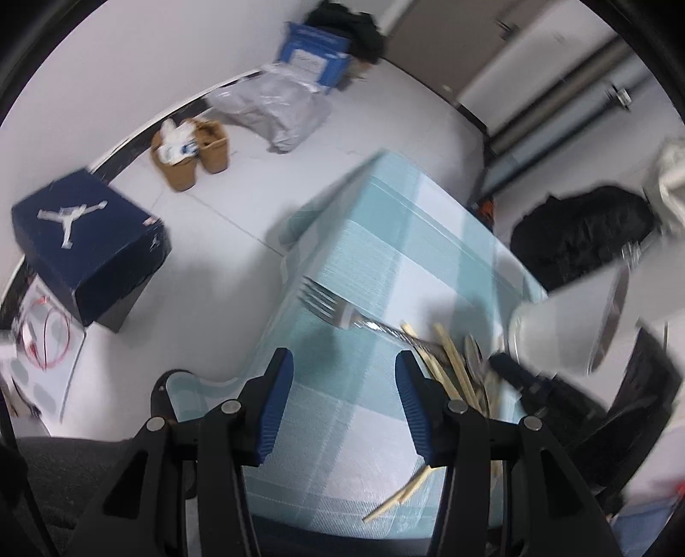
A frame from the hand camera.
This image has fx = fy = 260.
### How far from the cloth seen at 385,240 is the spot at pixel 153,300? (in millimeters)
533 mm

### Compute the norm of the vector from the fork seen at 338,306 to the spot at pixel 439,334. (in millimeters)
103 mm

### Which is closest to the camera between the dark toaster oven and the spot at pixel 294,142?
not in the image

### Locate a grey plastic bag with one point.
274,107

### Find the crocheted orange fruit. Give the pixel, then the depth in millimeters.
no crocheted orange fruit in view

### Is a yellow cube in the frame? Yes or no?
no

